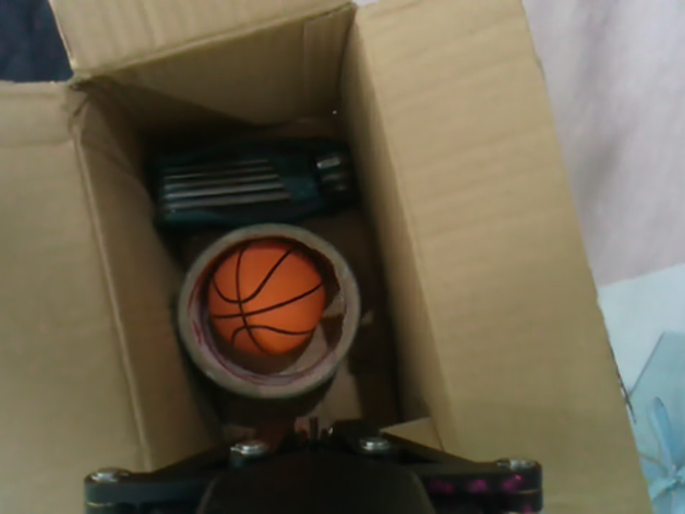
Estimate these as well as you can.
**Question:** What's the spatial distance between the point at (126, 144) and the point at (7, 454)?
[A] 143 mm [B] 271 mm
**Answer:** A

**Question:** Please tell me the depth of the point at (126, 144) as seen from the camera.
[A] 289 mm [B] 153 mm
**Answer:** A

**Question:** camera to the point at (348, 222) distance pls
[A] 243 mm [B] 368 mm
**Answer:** B

